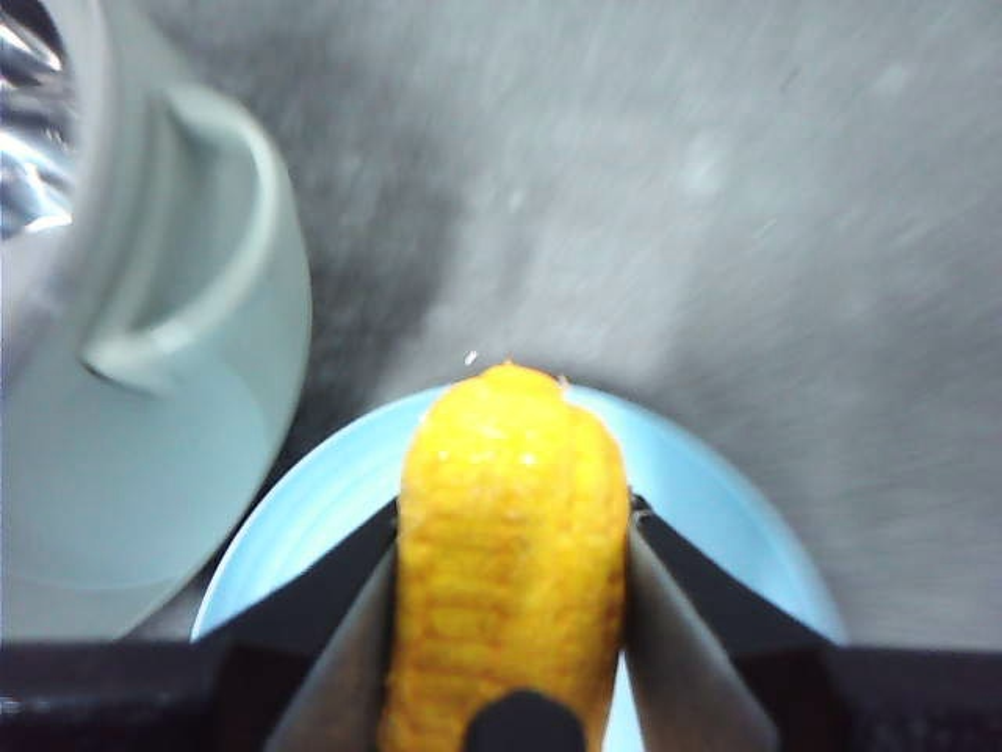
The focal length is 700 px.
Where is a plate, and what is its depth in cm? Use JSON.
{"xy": [346, 478], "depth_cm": 24.3}
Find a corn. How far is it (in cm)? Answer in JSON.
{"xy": [512, 492], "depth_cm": 10.1}
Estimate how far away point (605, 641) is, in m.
0.11
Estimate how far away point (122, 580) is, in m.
0.20
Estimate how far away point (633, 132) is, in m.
0.29
